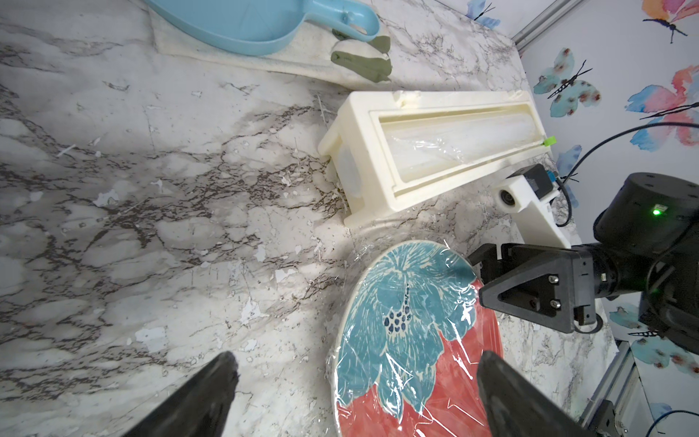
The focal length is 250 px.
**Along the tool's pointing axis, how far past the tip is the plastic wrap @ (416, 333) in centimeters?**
Roughly 11.1 centimeters

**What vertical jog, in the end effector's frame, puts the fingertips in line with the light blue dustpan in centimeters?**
Up: 13.7 centimeters

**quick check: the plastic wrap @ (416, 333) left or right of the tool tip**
Right

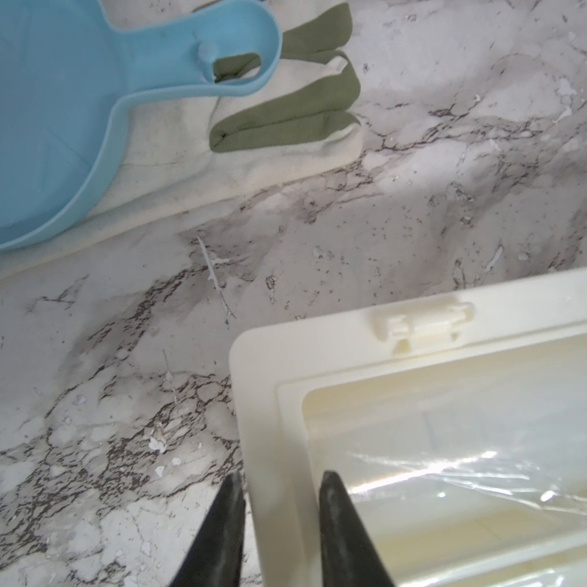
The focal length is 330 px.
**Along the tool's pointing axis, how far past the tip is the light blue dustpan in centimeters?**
Roughly 12.9 centimeters

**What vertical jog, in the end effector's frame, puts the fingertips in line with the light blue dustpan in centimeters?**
Up: 10.2 centimeters

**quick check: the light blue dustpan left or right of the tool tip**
Left

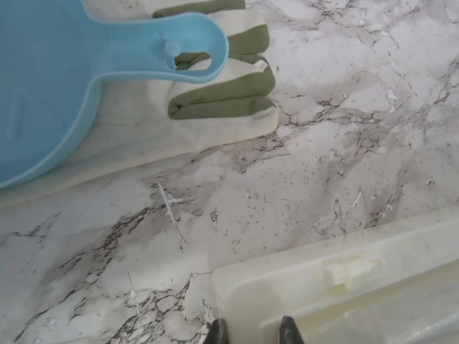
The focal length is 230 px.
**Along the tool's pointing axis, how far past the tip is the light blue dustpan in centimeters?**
Roughly 9.6 centimeters

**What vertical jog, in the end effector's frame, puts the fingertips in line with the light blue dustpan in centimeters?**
Up: 9.4 centimeters

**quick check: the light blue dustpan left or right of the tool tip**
Left

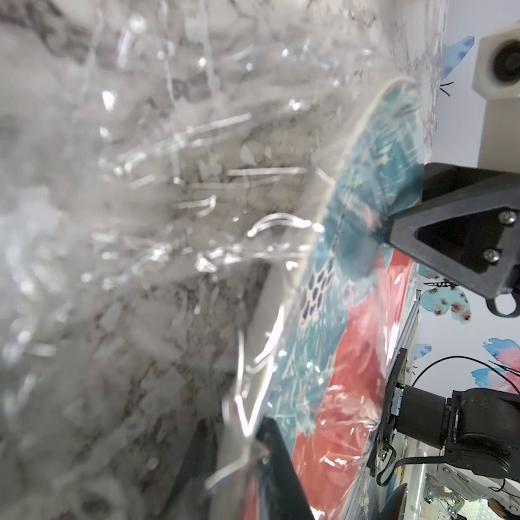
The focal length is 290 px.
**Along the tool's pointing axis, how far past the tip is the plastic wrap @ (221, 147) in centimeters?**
Roughly 3.4 centimeters

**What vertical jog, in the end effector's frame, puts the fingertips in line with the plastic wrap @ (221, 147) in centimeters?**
Up: 7.8 centimeters

